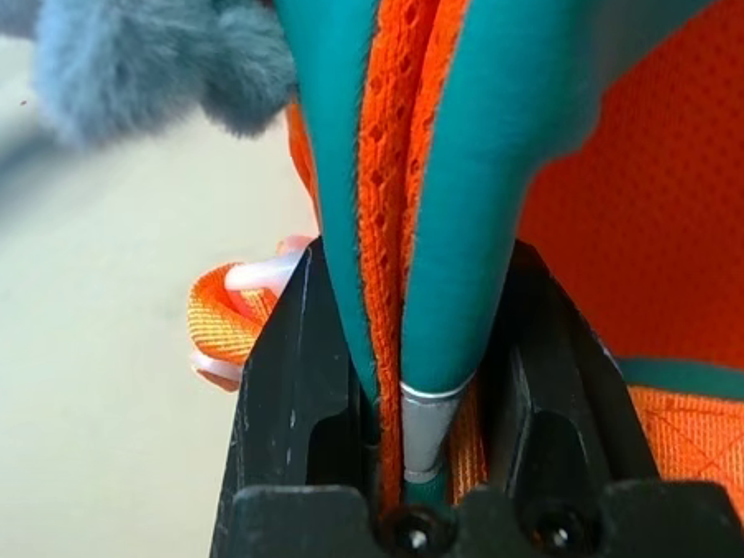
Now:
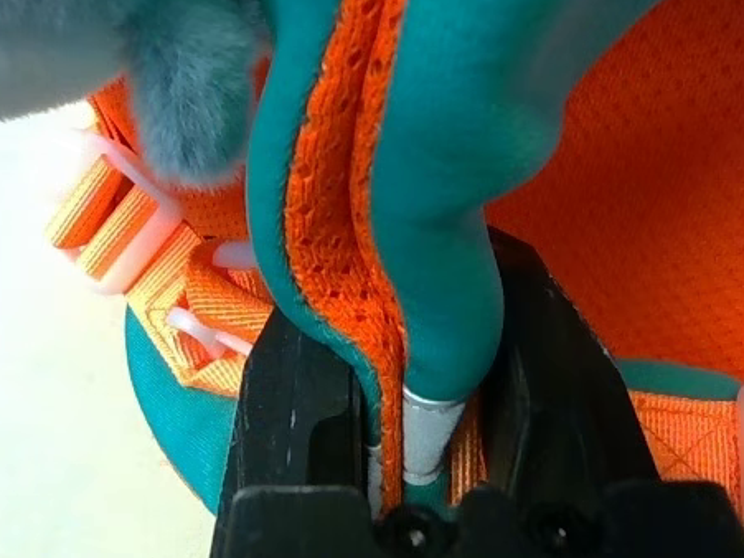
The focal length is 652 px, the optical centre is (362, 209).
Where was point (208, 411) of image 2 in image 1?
hidden
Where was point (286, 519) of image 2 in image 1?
on the gripper
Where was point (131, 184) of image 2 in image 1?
hidden
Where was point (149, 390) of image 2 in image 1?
hidden
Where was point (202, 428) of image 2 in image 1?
hidden
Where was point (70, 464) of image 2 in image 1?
hidden
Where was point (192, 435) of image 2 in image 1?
hidden
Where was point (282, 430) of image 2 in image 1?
on the gripper
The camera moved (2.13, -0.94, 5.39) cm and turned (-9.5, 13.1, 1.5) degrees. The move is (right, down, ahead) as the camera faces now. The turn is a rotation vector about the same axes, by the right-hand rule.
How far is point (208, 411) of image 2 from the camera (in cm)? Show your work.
In image 1: hidden, so can't triangulate
Depth by eye ≈ 14.2 cm
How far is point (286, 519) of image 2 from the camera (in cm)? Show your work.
In image 1: it moves with the camera, so can't triangulate
Depth by eye ≈ 6.0 cm
